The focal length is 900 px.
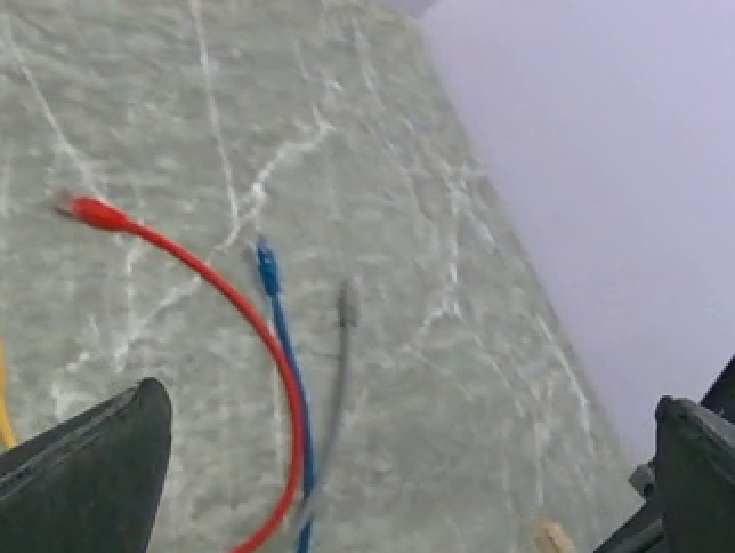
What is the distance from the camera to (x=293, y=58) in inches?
32.13

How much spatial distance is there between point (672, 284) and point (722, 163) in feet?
0.415

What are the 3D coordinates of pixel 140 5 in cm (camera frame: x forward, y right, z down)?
(69.4, -16.9, -20.3)

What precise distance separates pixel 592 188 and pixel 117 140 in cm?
51.2

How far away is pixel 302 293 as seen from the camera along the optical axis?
655 mm

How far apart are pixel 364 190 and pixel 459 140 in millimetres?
228

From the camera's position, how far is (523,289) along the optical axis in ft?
2.976

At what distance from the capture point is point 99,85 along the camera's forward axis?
2.031ft

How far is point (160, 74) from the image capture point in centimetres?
67.0

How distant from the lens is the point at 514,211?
0.985 m

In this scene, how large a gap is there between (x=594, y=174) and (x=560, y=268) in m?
0.105

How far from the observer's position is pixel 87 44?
0.630m

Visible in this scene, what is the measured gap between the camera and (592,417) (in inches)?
34.10

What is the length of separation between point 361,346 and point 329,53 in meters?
0.327

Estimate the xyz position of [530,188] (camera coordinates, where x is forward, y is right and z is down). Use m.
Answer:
(0.972, 0.180, -0.096)

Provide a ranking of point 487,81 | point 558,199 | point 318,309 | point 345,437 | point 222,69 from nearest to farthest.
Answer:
point 345,437 < point 318,309 < point 222,69 < point 558,199 < point 487,81

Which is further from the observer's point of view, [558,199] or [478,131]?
[478,131]

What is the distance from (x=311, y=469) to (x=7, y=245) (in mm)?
222

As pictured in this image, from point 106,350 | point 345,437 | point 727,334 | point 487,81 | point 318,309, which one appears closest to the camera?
point 106,350

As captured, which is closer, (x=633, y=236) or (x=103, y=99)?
(x=103, y=99)

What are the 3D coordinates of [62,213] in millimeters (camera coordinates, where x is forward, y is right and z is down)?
(540, -177, -36)

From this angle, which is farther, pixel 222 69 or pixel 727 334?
pixel 727 334

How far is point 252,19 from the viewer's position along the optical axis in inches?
31.47
